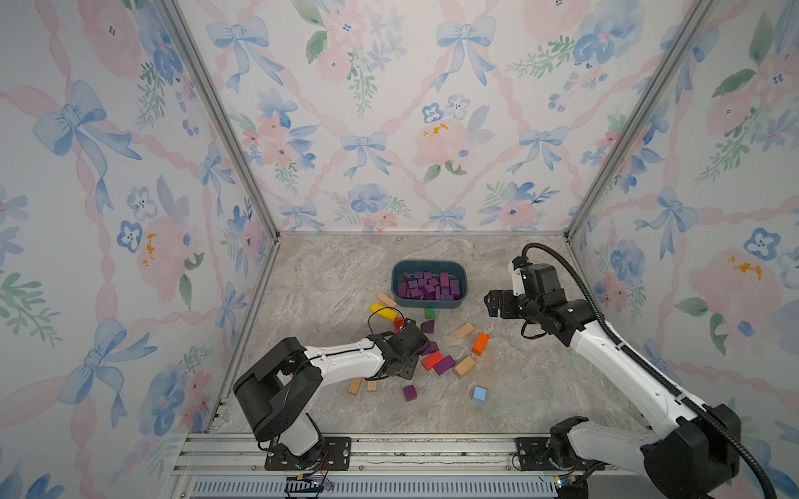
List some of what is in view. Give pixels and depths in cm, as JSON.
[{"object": "teal plastic storage bin", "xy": [428, 284], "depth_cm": 104.1}, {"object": "aluminium front rail", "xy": [384, 465], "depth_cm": 74.5}, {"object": "red rectangular brick", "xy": [428, 362], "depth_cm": 89.7}, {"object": "natural wood brick", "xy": [467, 329], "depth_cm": 96.5}]
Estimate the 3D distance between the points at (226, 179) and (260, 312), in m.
0.429
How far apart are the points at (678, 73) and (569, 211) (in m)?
0.496
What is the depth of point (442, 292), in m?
1.039
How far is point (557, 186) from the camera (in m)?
1.099
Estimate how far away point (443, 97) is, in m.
0.877
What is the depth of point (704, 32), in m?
0.718
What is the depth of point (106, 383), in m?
0.562
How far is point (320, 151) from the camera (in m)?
1.000
